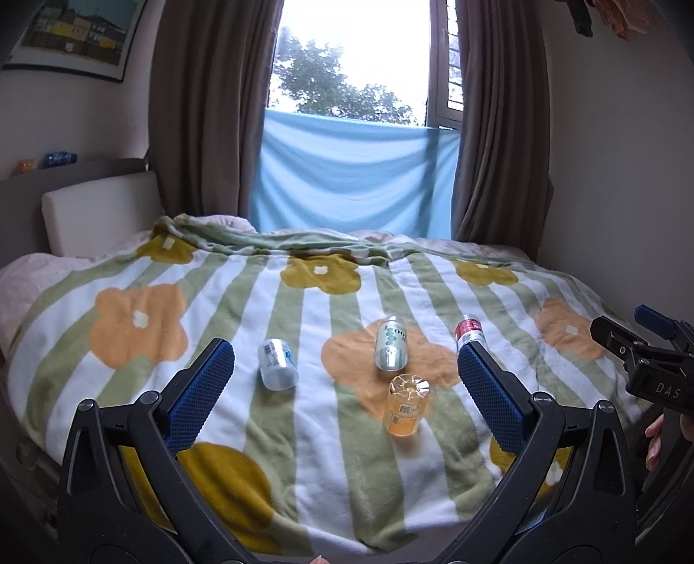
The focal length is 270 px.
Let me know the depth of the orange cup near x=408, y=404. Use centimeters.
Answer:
31.9 cm
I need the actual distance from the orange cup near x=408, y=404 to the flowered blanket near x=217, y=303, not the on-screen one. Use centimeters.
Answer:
49.4 cm
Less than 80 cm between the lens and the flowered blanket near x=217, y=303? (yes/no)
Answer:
Yes
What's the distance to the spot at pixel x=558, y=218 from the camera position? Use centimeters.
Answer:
108.1 cm
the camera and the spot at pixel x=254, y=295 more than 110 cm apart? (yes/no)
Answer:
No
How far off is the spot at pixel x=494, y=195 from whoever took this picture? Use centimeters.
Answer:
120.4 cm
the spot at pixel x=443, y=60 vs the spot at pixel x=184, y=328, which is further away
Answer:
The spot at pixel x=443, y=60
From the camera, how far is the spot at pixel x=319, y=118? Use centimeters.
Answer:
117.9 cm
